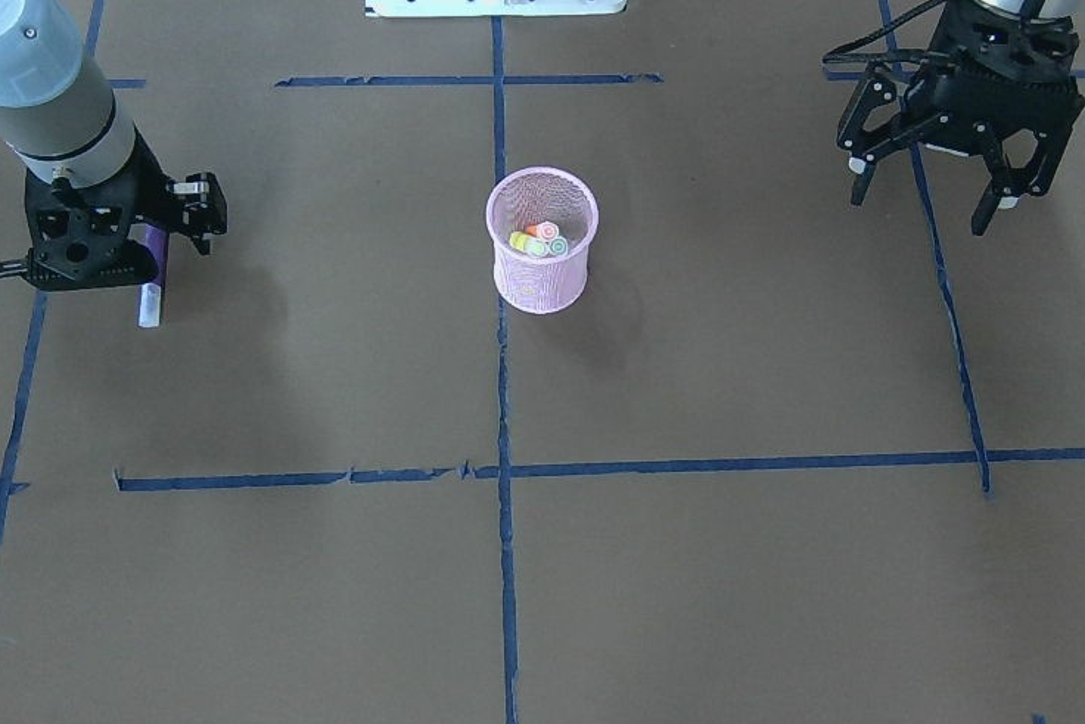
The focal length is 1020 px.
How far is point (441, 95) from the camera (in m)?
0.983
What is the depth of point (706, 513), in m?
0.824
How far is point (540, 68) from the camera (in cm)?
100.7
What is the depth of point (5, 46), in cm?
56.8
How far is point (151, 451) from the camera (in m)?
0.830
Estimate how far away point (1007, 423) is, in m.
0.874
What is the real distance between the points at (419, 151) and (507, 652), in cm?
46.8
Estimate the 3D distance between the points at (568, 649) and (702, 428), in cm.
21.2
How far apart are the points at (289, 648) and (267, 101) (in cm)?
51.1
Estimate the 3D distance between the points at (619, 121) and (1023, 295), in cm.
40.5
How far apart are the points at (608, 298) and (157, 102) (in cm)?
47.1
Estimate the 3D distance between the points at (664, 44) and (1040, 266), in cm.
41.6
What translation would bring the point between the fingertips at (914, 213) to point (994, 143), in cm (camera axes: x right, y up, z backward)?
3.2, 3.8, 6.8
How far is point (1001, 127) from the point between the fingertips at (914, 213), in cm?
9.3
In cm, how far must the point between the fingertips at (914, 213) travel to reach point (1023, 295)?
22.5
